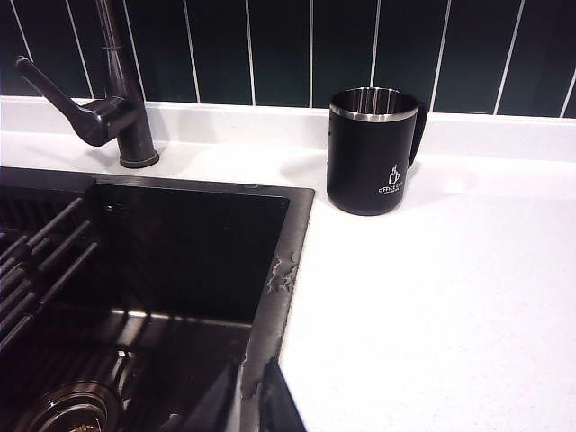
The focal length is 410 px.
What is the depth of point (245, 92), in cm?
54.6
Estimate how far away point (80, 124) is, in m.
0.44
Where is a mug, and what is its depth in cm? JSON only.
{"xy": [376, 123], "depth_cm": 36.5}
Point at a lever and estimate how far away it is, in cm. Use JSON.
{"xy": [99, 121], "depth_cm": 43.6}
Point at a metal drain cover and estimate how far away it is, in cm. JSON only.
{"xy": [78, 407], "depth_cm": 48.0}
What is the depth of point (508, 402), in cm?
25.3
